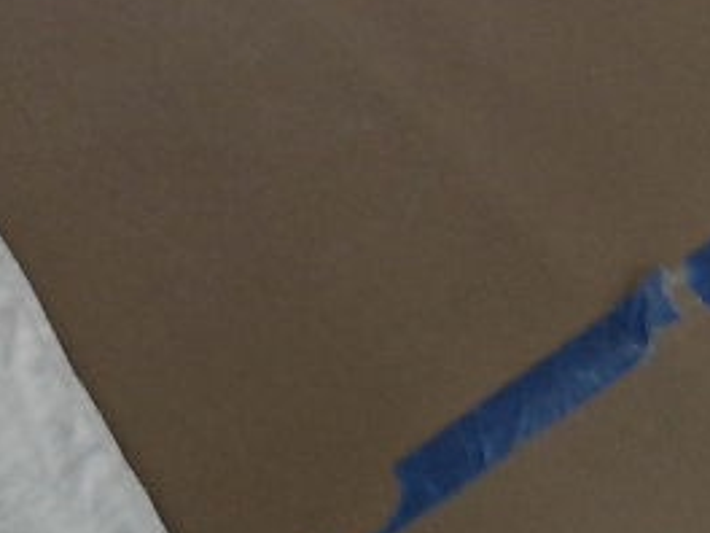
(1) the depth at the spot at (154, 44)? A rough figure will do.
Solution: Maybe 9 in.
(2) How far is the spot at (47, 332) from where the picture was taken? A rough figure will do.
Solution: Close to 9 in.
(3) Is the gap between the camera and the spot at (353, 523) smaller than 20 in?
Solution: Yes
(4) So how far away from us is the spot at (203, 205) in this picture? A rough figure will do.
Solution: Close to 9 in.
